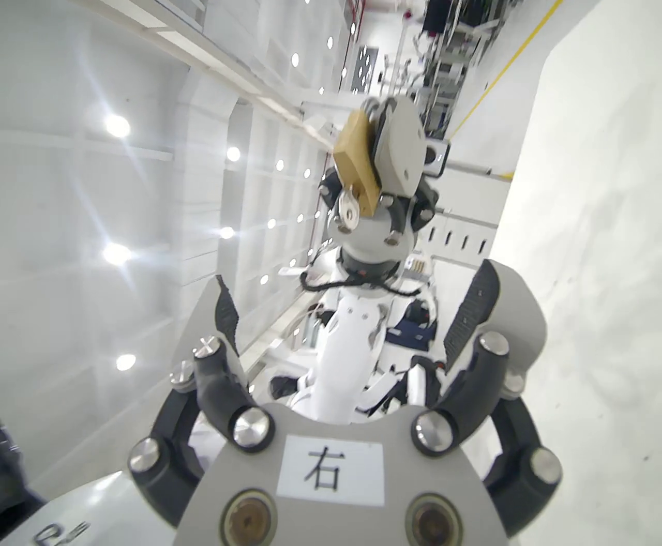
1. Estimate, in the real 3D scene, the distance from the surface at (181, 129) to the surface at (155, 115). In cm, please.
39
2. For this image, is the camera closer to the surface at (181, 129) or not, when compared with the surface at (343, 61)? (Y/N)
Y
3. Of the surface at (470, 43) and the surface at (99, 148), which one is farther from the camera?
surface at (470, 43)
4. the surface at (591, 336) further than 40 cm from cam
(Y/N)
N
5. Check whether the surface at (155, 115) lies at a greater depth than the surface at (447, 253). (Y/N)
Y
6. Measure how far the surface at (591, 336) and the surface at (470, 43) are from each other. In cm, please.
536
